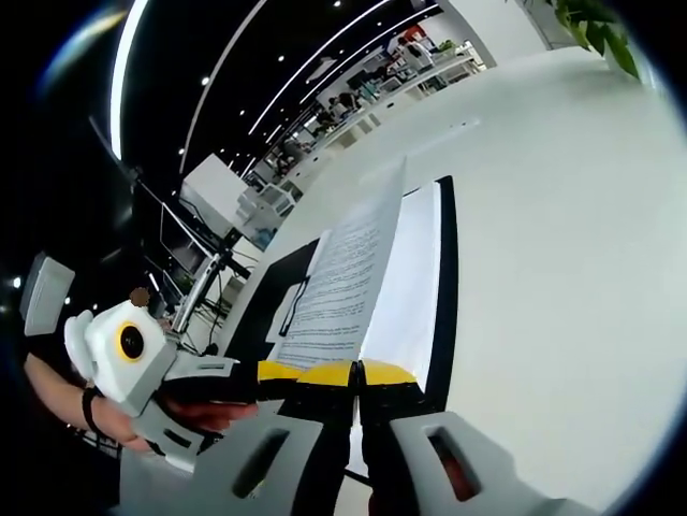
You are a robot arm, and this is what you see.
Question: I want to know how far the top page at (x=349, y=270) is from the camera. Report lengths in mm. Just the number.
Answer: 264

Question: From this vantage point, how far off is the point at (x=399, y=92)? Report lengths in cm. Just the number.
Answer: 172.2

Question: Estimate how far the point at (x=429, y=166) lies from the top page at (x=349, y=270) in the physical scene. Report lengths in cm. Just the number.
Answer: 20.7

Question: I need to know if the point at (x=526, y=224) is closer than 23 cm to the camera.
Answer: yes

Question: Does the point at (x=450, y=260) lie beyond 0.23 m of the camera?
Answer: no

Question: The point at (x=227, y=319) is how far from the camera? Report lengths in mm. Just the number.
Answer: 591

